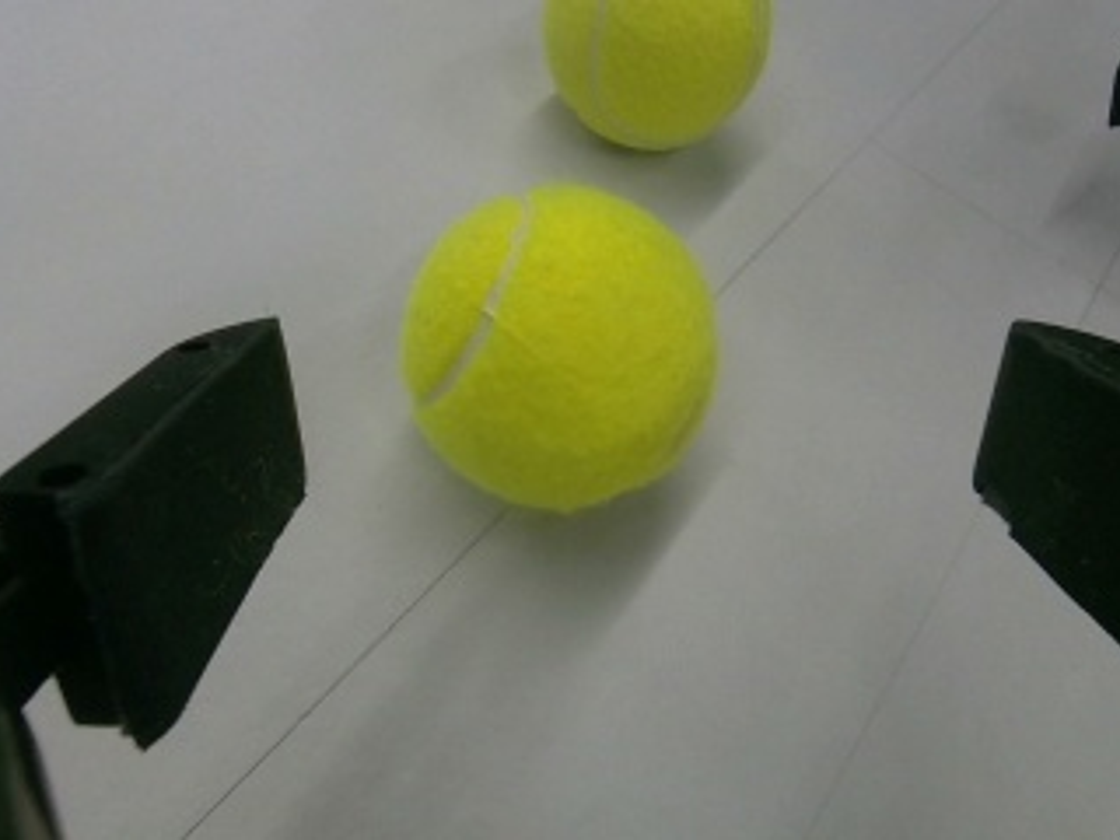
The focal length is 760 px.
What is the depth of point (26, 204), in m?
0.199
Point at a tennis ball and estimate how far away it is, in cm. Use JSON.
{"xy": [558, 334], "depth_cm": 13.0}
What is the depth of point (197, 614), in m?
0.074
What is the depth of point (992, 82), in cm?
31.1
